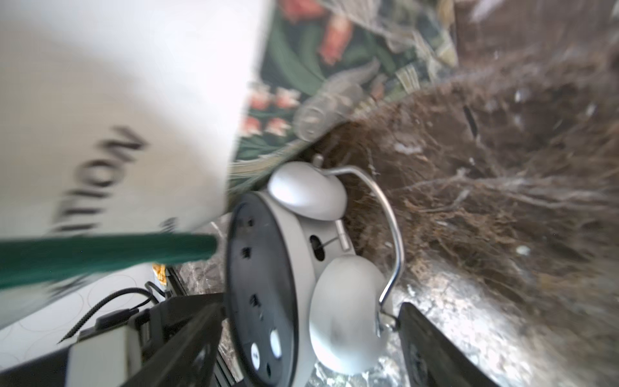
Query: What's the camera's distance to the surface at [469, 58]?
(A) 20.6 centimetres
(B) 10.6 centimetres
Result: (B)
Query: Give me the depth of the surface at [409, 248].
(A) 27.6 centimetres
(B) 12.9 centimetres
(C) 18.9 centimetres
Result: (B)
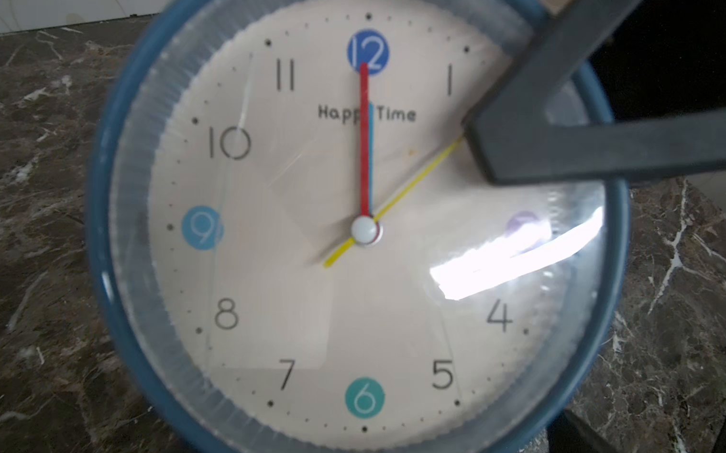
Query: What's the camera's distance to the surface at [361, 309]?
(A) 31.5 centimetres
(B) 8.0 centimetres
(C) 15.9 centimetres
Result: (B)
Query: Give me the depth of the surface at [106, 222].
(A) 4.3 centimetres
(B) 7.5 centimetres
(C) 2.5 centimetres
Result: (B)
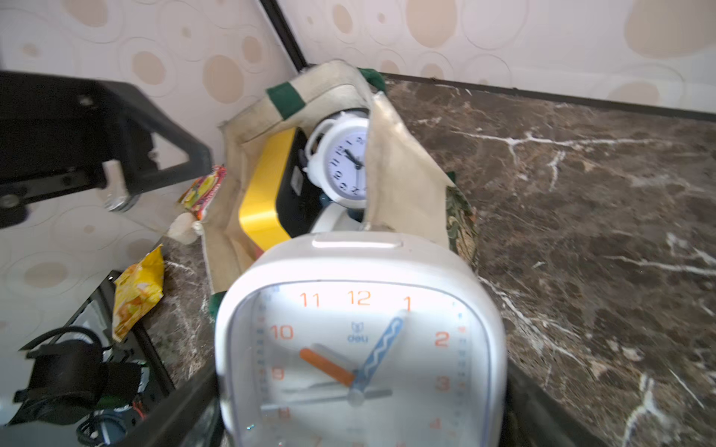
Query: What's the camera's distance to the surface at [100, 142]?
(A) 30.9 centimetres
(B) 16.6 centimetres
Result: (B)
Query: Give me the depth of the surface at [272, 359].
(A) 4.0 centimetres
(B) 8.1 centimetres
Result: (B)
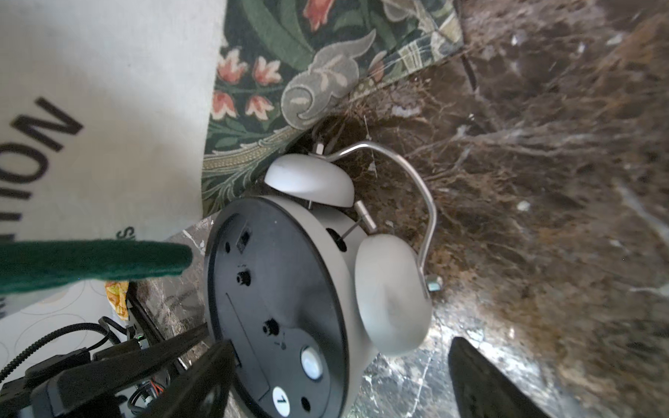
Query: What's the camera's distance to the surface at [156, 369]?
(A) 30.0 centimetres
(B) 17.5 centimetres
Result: (B)
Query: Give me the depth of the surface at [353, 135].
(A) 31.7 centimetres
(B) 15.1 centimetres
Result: (B)
